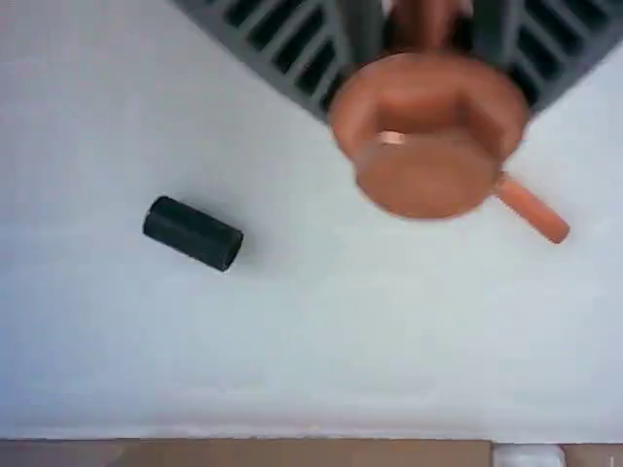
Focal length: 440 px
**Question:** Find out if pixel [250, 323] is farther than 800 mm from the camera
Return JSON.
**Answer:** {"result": false}

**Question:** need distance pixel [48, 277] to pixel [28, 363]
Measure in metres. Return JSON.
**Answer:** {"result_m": 0.059}

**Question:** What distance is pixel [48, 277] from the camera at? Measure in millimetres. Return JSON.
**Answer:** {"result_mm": 317}

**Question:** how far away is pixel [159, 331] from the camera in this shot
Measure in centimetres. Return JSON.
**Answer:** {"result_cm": 32.2}

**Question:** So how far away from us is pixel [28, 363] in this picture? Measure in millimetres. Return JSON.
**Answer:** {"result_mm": 303}

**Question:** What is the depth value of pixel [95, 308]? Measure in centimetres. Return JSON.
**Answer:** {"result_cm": 31.8}

